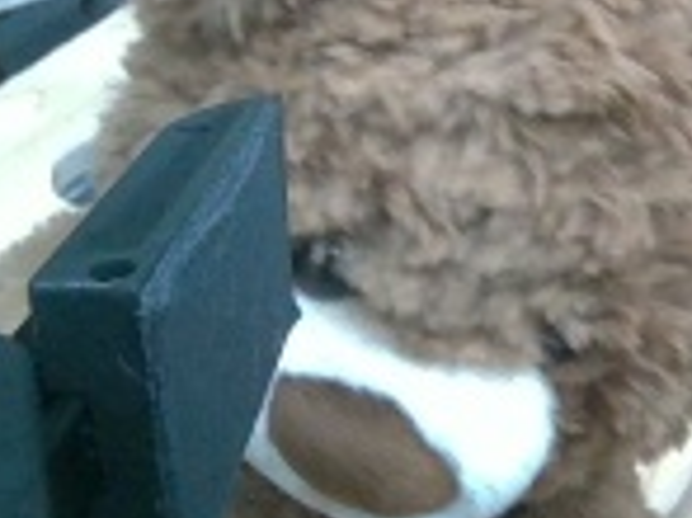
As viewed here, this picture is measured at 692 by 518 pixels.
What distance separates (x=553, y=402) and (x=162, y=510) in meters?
0.105

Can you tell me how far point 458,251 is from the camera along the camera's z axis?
15.5cm

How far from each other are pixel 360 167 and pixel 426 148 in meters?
0.011

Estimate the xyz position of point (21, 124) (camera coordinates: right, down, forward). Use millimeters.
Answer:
(-152, -65, 509)

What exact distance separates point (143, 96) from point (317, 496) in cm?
7.6

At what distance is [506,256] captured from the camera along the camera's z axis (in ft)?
0.509

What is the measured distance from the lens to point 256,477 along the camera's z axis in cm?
21.6

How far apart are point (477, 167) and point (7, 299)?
13.7cm

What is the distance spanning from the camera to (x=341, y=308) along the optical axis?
0.544ft

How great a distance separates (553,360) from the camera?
0.166 meters

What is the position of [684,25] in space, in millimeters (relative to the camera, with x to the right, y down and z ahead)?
(56, -39, 161)

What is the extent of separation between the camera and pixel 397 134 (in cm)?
15.8

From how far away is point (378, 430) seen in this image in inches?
6.46

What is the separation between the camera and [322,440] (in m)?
0.166

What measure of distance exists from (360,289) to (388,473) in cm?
3.0

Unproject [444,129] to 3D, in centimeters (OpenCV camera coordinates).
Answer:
(1.6, -2.0, 15.6)

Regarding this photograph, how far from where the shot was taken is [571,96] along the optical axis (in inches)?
5.97
